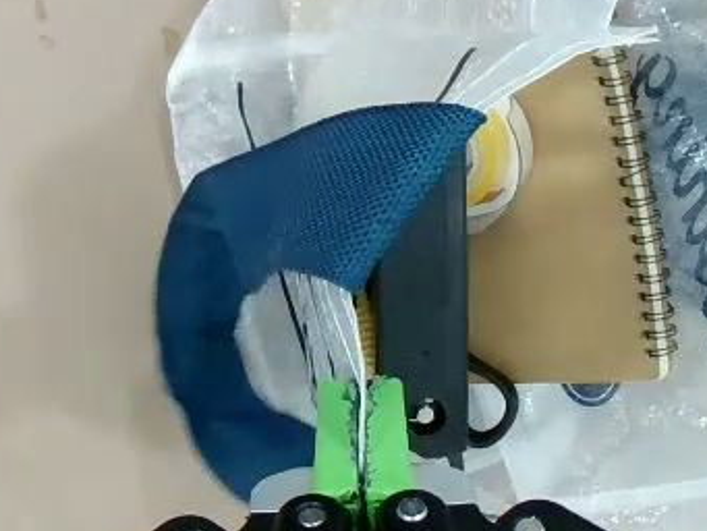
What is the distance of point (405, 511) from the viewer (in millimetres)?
109

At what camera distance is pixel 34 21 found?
29.4cm

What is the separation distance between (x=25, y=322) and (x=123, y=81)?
0.366 feet

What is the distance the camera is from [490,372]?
0.855 feet

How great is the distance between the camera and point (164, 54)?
1.052 ft

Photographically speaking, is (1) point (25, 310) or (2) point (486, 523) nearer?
(2) point (486, 523)

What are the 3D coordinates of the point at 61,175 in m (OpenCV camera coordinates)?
(-0.125, -0.038, 0.302)

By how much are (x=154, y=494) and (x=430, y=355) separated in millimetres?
173

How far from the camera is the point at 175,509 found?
32.5 centimetres

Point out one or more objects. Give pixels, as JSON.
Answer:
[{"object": "tan spiral notebook", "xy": [567, 231]}, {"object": "yellow-topped container", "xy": [494, 146]}]

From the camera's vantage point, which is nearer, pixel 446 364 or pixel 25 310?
pixel 446 364

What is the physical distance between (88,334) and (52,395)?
3.0cm

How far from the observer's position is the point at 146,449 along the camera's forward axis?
320 mm

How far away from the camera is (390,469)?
0.408 feet

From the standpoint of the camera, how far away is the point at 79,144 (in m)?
0.306

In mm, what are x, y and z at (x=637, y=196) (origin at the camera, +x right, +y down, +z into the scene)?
(88, -22, 219)

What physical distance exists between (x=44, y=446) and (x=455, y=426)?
7.29 inches
